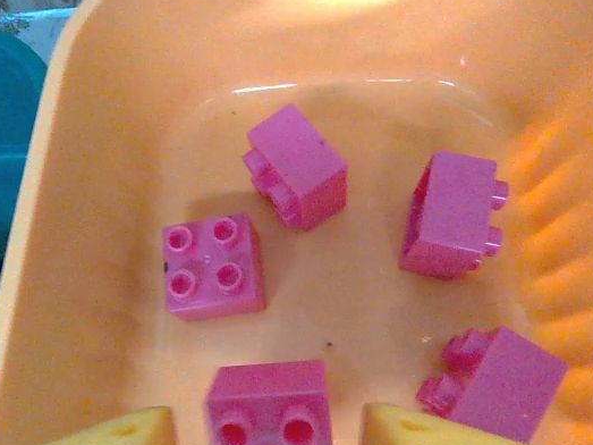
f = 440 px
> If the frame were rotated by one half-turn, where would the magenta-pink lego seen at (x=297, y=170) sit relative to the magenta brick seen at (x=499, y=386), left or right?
right
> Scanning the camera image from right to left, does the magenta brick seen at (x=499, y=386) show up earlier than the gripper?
yes
